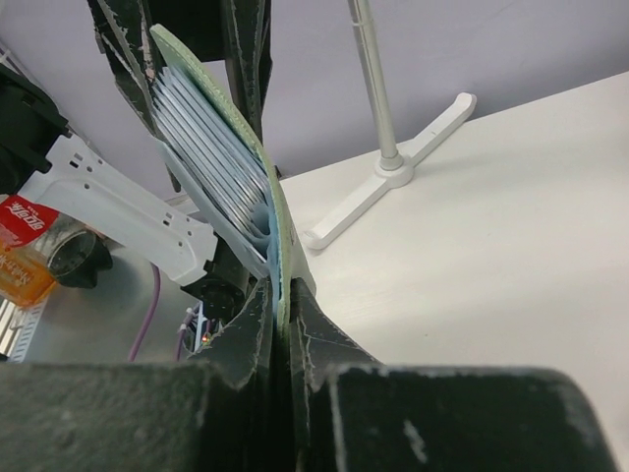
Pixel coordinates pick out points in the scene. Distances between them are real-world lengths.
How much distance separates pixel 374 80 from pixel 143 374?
55.5 cm

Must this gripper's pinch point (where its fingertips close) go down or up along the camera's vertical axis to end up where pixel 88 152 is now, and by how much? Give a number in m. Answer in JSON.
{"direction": "up", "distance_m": 0.098}

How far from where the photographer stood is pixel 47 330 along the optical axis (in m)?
0.710

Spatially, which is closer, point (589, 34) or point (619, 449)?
point (619, 449)

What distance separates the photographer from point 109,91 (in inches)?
25.97

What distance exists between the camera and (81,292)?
746 mm

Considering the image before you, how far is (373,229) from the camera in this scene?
626 millimetres

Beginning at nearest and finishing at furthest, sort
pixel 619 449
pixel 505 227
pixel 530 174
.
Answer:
pixel 619 449, pixel 505 227, pixel 530 174

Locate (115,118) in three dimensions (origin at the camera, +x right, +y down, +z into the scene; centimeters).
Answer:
(-33.7, -19.9, 69.6)

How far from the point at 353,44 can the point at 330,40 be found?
0.035m

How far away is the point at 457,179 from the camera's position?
635mm

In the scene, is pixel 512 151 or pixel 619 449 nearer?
pixel 619 449

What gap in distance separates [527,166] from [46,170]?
1.934 feet

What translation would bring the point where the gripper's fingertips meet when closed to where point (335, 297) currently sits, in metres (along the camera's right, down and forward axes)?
(0.039, 0.065, 0.425)

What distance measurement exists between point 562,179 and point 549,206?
0.157 feet

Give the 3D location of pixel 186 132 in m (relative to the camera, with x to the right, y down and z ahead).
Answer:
(-0.039, -0.032, 0.128)

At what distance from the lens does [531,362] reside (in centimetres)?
45.0

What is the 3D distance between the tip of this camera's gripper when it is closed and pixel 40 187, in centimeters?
32.7

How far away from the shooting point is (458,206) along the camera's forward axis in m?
0.603

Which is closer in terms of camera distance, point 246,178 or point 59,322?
point 246,178

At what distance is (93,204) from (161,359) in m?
0.291

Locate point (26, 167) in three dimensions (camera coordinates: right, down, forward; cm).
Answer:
(-24.8, -5.9, 34.7)

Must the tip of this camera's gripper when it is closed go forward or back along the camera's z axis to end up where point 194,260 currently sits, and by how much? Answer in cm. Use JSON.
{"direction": "forward", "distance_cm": 30.6}

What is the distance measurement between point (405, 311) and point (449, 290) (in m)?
0.059

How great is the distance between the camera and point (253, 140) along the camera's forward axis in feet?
0.406

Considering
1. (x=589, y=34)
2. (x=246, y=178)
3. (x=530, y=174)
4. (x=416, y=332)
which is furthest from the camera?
(x=589, y=34)

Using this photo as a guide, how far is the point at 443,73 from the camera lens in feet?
2.239
